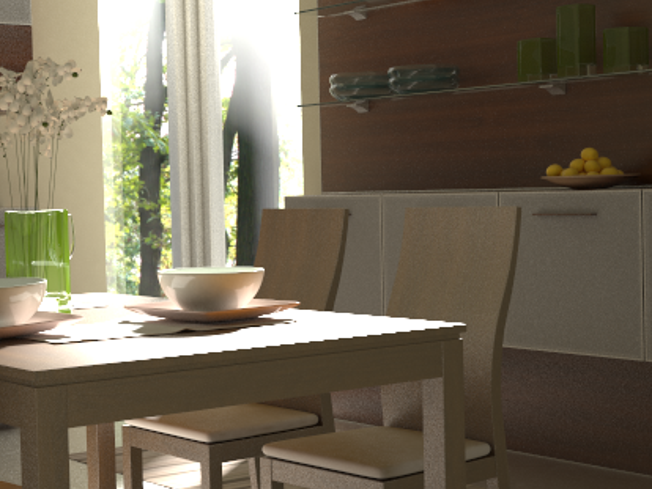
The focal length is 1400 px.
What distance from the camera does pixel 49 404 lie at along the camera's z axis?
2.26 m

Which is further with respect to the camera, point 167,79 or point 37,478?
point 167,79

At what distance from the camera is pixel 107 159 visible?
7.11m

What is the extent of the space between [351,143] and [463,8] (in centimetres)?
86

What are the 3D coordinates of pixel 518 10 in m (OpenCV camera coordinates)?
(0.74, -0.91, 5.55)

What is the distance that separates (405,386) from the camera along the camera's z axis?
3498 mm

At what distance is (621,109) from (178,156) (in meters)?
2.84

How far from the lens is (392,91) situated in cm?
573

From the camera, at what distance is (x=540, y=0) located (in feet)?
17.9

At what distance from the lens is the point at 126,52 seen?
7.17 m

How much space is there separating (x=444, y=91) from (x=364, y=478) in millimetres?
2698

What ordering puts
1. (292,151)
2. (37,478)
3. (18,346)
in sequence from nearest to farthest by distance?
1. (37,478)
2. (18,346)
3. (292,151)

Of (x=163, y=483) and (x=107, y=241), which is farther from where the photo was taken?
(x=107, y=241)

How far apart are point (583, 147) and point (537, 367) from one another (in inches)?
34.5

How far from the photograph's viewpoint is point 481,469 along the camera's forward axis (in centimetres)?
328

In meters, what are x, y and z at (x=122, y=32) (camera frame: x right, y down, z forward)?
(-1.05, -1.10, 7.15)

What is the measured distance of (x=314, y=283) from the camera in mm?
3809

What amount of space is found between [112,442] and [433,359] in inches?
54.7

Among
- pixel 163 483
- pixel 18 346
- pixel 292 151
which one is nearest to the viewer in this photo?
pixel 18 346

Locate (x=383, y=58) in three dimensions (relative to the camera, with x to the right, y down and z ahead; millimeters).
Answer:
(244, -805, 6131)

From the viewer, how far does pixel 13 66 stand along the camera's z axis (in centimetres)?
623

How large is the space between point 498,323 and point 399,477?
46cm

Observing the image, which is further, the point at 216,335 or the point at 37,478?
the point at 216,335
